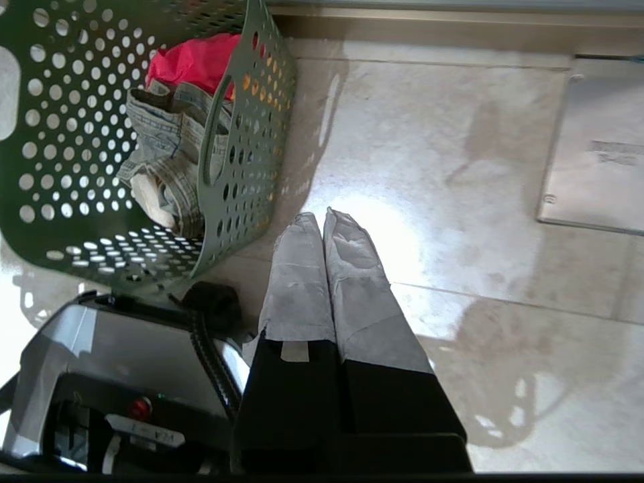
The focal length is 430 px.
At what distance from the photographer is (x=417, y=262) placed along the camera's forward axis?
0.697m

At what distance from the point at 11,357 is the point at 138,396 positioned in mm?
587

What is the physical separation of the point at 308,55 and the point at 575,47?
1.239ft

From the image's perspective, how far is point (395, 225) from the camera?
0.699 metres

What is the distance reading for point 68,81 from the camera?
1.754 ft

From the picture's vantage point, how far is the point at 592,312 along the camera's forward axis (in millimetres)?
653

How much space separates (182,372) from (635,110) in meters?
0.696

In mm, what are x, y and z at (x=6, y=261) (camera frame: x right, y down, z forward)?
(-698, 44, 893)

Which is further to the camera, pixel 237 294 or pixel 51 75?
pixel 237 294

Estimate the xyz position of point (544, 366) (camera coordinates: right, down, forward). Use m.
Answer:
(0.331, 0.188, 0.671)

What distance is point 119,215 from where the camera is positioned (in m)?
0.651

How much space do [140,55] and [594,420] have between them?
87.0 cm

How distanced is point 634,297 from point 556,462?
0.273 m

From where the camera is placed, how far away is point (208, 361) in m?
0.489

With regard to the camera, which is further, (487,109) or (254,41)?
(487,109)

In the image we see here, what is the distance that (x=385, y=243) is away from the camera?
70.5 cm

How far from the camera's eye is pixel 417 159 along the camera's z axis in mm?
683

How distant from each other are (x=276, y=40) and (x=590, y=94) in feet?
1.458

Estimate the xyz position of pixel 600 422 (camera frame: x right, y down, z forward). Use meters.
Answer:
(0.405, 0.265, 0.661)

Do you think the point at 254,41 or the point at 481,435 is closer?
the point at 254,41

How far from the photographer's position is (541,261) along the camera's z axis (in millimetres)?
661
